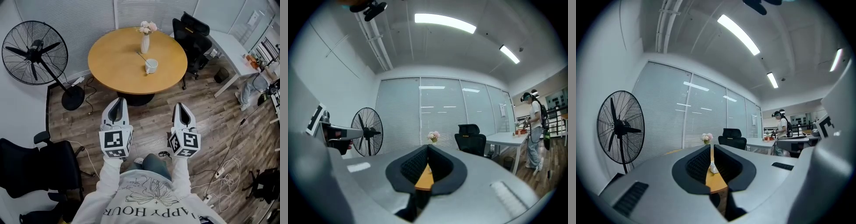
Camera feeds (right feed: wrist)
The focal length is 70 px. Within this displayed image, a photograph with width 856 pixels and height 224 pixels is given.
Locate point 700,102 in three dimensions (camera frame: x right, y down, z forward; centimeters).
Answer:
(-35.3, -22.7, 147.0)

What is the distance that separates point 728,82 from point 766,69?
87.86 inches

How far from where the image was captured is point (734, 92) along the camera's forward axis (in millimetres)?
2334

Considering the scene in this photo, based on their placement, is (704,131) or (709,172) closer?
(709,172)

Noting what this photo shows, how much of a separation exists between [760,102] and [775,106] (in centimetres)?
105.1

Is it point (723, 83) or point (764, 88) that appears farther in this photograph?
point (764, 88)

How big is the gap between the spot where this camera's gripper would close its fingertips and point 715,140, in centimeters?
156.0

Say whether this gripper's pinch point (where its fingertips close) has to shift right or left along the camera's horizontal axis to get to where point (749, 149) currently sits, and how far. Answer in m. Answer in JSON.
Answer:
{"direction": "right", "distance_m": 0.717}

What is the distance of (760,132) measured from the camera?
337.4 cm

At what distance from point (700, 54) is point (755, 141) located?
10.285 feet

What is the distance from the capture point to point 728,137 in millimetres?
1120

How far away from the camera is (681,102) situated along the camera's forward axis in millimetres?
1224

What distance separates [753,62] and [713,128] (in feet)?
10.122

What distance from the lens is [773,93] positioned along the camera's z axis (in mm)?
3676

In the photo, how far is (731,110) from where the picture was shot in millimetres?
2050

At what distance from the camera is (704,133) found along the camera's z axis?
1.405 meters

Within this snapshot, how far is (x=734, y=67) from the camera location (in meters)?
2.498

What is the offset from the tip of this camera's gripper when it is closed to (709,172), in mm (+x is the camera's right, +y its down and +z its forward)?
(-61, 485, 360)

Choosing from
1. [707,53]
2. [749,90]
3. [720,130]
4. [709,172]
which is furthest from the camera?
[749,90]

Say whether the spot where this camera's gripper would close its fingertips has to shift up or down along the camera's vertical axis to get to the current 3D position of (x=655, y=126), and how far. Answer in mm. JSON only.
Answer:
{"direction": "down", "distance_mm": 188}

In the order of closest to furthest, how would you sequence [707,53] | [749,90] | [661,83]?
[661,83], [707,53], [749,90]

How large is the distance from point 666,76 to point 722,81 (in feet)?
5.272

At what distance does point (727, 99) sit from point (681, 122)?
1.489m

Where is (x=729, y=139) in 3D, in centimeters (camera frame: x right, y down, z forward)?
(25.0, 47.3, 110.3)

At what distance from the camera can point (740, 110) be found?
237.1cm

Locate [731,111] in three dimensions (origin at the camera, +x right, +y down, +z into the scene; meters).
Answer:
(0.522, -0.011, 2.064)

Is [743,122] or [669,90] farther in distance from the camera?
[743,122]
